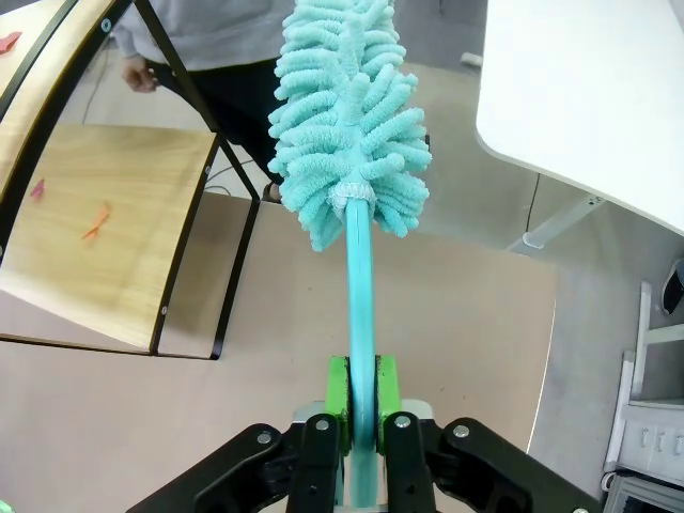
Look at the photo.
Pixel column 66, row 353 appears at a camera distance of 0.490 metres.
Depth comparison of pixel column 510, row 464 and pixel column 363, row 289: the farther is pixel column 363, row 289.
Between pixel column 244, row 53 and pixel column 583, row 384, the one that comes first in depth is pixel column 244, row 53.
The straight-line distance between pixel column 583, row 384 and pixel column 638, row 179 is 0.986 metres.
